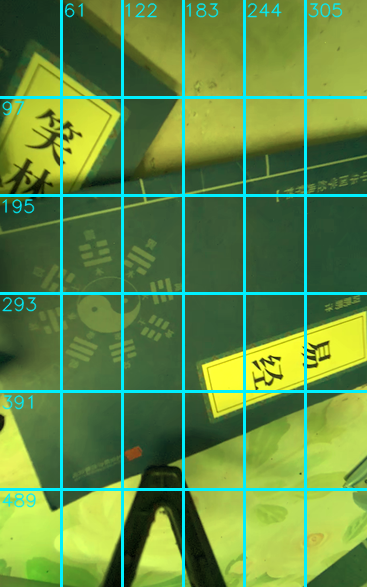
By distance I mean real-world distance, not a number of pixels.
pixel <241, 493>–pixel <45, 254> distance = 22 centimetres.
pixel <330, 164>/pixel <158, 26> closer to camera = Pixel <158, 26>.
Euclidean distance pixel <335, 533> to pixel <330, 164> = 32 centimetres.
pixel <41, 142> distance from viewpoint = 9 centimetres.
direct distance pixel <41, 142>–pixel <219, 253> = 8 centimetres.
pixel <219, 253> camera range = 12 centimetres.
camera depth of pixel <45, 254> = 9 centimetres.
